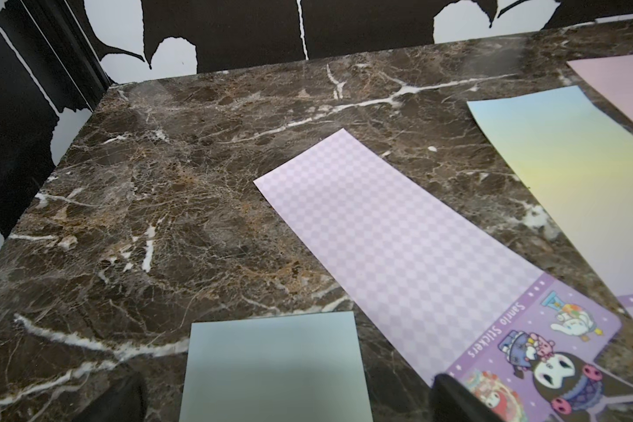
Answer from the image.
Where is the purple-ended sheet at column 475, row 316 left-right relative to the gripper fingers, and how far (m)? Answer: It's 0.106 m right.
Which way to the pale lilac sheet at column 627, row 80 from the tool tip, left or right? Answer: Hmm, right.
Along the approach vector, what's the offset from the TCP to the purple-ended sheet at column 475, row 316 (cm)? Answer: About 5.7 cm, forward only.
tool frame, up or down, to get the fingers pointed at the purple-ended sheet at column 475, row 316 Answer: It's down.
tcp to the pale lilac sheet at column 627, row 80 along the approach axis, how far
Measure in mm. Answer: It's 220 mm.
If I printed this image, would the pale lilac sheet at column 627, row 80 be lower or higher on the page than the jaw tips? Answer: In the image, the pale lilac sheet at column 627, row 80 appears higher than the jaw tips.
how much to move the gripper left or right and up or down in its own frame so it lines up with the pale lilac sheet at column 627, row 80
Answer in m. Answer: Go 0.307 m right and 0.073 m up.
